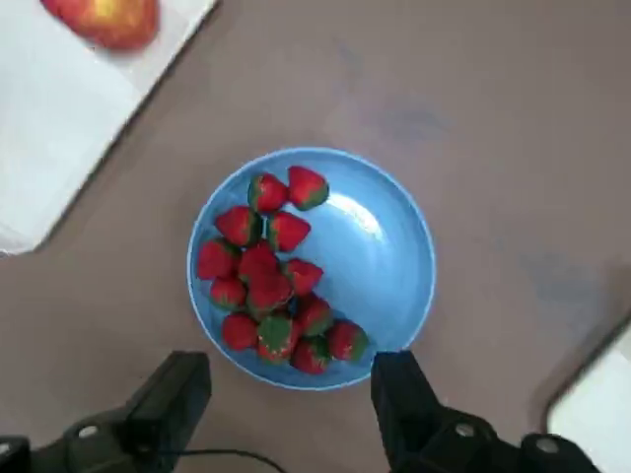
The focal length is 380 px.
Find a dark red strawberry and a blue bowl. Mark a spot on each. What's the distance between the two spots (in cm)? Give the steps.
Dark red strawberry: at (240, 224), depth ≈ 29.4 cm
Blue bowl: at (369, 240), depth ≈ 31.9 cm
Offset across the image ≈ 10.3 cm
Depth offset = 31.9 − 29.4 = 2.5 cm
Straight-line distance = √(offset across the image² + depth offset²) = √(10.3² + 2.5²) = 10.6 cm
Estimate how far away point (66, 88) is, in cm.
30.9
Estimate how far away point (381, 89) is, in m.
0.307
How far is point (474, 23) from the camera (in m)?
0.298
